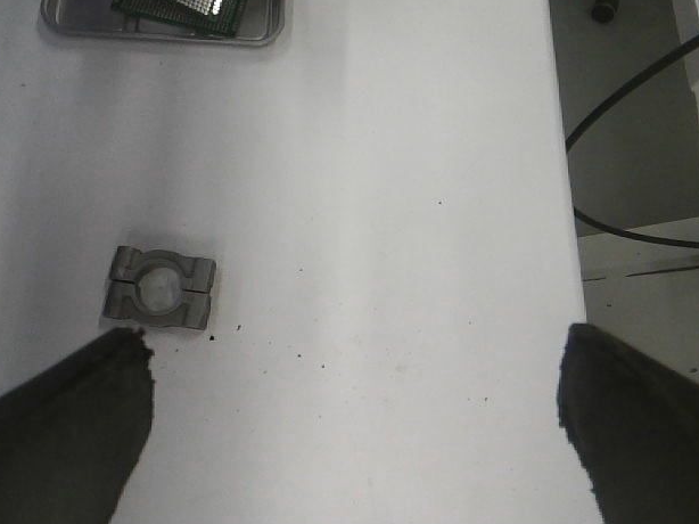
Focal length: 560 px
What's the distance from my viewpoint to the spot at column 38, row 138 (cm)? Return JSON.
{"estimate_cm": 32.5}
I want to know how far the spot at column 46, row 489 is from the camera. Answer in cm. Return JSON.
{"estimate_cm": 7.4}
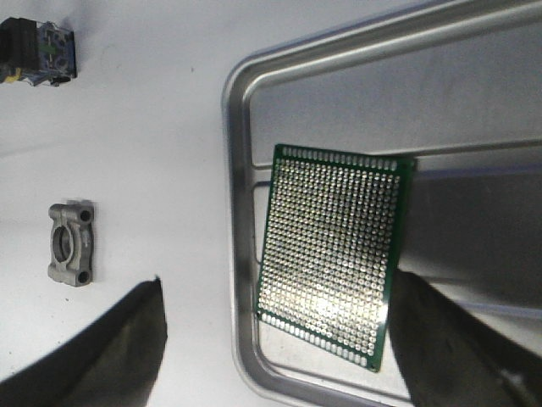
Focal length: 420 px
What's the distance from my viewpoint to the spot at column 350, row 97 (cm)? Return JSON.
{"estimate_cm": 16.4}
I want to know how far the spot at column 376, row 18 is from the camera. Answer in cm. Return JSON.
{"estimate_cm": 15.2}
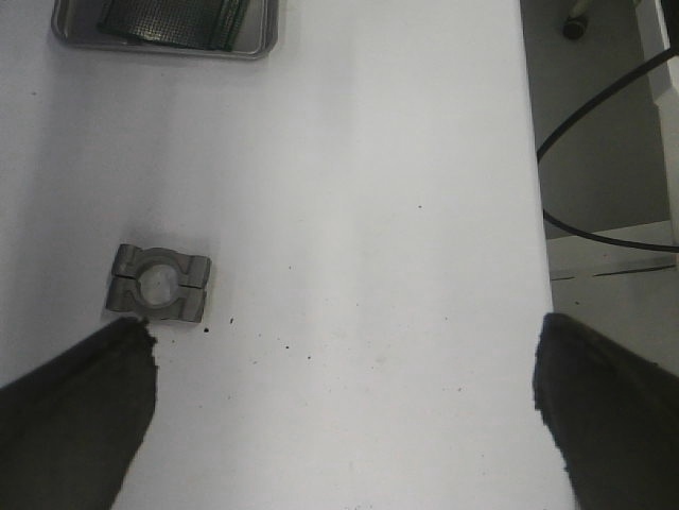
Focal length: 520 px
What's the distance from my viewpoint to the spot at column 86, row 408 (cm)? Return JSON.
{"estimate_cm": 7.8}
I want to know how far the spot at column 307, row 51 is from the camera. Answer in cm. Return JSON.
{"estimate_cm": 36.3}
